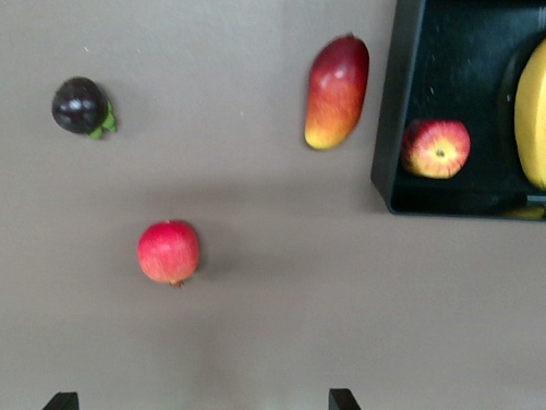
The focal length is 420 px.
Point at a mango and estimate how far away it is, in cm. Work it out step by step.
Pixel: (337, 92)
Edges: (331, 147), (342, 36)
Apparent size = sqrt((342 - 331)**2 + (147 - 36)**2) = 112 px
Real size ~ 11.4 cm
Depth = focal length * real size / apparent size = 420 * 11.4 / 112 = 42.8 cm
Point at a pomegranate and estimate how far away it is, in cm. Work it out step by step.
Pixel: (169, 250)
Edges: (136, 252), (199, 252)
Apparent size = 199 - 136 = 63 px
Real size ~ 7.7 cm
Depth = focal length * real size / apparent size = 420 * 7.7 / 63 = 51.3 cm
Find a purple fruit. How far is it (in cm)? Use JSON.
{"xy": [81, 106], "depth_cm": 45.3}
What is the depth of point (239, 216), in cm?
55.1
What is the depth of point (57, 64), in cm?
48.9
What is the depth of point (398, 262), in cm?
57.1
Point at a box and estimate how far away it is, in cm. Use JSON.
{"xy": [393, 139], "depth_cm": 43.3}
